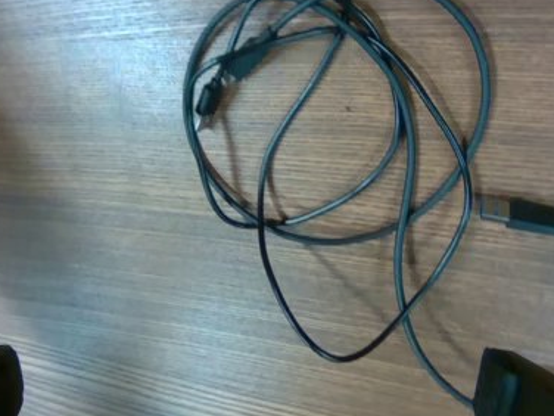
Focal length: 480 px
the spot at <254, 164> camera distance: 0.272m.
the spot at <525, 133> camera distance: 0.232m.
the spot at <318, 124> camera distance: 0.256m.
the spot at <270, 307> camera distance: 0.296m.
